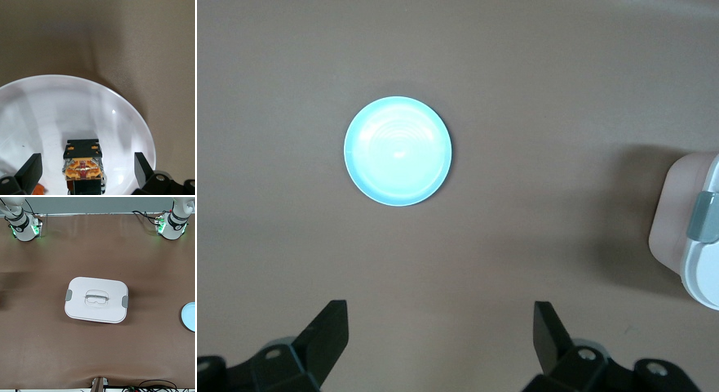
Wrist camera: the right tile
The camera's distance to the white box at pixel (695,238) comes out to 405mm.
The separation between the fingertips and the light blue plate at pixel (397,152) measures 425mm.
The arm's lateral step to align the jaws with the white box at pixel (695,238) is 313mm to the right.
